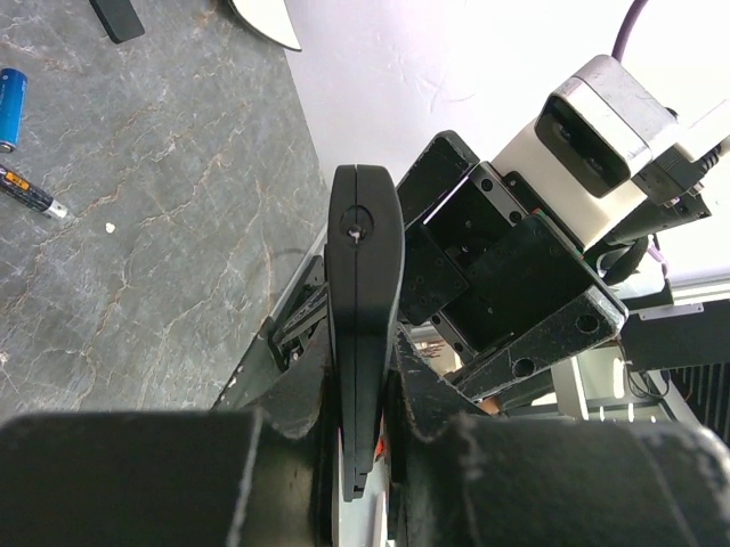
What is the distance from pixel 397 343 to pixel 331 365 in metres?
0.023

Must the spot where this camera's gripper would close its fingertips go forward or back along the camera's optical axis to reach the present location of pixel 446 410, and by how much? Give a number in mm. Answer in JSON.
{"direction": "back", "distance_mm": 73}

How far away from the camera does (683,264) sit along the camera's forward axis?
2.502ft

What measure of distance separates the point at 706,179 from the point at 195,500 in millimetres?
268

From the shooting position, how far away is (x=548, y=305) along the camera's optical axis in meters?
0.207

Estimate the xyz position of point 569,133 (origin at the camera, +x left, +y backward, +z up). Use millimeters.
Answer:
(-76, -171, 54)

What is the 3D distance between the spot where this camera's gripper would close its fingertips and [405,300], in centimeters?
10.5

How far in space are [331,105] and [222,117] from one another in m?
0.301

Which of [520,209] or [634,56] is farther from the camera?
[634,56]

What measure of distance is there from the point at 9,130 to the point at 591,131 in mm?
256

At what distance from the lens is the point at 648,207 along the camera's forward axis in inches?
9.17

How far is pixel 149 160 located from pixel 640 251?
1.126 feet

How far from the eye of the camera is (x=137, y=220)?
11.60 inches

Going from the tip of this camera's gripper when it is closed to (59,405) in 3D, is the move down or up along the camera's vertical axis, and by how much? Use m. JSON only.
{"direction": "down", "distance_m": 0.046}

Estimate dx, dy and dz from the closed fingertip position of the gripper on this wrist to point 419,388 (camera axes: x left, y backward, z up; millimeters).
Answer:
(-12, 60, -3)

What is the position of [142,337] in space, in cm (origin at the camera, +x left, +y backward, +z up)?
(14.6, -28.1, -4.0)

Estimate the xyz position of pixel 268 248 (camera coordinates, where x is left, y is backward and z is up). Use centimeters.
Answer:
(11.1, -47.9, 2.7)

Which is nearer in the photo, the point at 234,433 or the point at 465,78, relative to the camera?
the point at 234,433

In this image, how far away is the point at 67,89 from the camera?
0.847 ft

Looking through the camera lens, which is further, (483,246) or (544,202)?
(483,246)

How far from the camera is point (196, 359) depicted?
32.9 centimetres

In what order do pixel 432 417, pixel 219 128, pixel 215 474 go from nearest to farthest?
pixel 215 474 < pixel 432 417 < pixel 219 128

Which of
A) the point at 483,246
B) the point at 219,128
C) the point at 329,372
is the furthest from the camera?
the point at 219,128

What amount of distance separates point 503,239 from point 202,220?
0.260 metres

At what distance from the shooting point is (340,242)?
0.259 feet

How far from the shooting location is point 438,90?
68.1 cm

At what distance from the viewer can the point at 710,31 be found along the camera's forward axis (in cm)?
60.3
